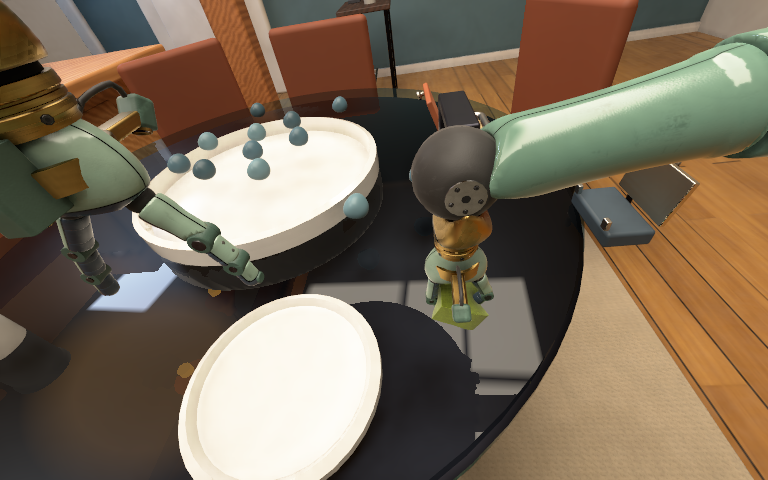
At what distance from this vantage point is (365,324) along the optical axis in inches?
16.04

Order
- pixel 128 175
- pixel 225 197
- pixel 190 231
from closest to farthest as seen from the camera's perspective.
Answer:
pixel 128 175 → pixel 190 231 → pixel 225 197

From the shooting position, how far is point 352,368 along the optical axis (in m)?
0.378

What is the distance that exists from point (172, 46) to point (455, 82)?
321.7cm

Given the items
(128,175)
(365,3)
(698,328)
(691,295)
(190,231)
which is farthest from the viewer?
(365,3)

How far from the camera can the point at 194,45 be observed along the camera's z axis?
1.304 m

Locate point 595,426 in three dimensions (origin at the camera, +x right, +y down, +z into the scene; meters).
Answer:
(0.632, 0.557, 0.932)

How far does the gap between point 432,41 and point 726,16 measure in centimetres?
288.8

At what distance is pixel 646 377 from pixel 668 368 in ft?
0.278

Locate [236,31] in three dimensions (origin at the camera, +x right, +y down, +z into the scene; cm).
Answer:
(-113.9, -161.1, 241.0)

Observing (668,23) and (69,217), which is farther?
(668,23)

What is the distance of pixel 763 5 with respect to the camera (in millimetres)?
2777

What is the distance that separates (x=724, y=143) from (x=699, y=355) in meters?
1.298

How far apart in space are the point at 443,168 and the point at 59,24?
4301 millimetres

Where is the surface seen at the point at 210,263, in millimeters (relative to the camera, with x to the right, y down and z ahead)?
(-302, 41, 543)

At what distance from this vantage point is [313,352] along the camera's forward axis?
1.326 ft

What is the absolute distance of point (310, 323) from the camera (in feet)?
1.429

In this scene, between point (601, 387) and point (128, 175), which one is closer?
point (128, 175)

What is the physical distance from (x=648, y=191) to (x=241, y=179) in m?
0.815

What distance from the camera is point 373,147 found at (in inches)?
27.47

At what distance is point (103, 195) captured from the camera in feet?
0.446

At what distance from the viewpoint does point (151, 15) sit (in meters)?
3.353
